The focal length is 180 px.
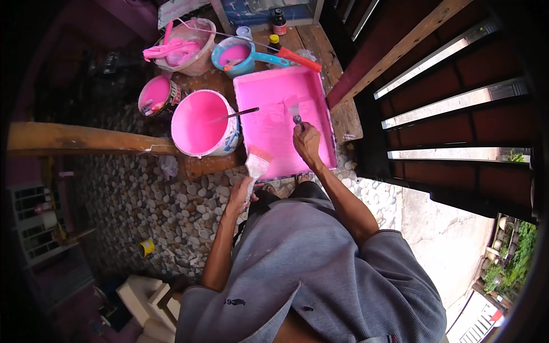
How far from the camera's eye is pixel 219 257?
0.37 meters

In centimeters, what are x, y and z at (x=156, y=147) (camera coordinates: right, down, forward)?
(-35.0, -8.2, 42.6)

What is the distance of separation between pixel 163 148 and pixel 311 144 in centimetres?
44.2

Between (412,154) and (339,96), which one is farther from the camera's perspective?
(412,154)

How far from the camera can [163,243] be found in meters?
1.44

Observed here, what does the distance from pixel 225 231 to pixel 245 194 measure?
107 millimetres

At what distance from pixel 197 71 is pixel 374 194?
152.5 centimetres

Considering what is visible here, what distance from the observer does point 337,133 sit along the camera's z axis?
22.95 inches

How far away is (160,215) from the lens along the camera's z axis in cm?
139.2

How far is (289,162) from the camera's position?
555 mm

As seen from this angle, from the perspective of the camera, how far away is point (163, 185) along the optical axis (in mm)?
1391

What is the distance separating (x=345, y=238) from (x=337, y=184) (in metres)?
0.12

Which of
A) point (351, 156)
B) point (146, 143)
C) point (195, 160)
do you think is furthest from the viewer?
point (351, 156)

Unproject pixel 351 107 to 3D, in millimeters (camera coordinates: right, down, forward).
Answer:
(278, -250, 571)

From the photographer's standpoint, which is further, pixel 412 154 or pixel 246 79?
pixel 412 154

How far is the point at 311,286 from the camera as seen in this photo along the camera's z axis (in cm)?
19.9

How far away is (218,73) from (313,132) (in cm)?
46.0

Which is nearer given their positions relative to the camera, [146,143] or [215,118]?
[146,143]

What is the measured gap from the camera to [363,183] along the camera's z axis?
1.32m

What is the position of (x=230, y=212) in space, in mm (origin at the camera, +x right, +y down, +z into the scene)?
(-112, 92, 421)

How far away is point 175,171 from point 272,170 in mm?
358

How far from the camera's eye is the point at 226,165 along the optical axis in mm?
600

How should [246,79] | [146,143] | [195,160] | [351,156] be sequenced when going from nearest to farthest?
[146,143] < [246,79] < [195,160] < [351,156]
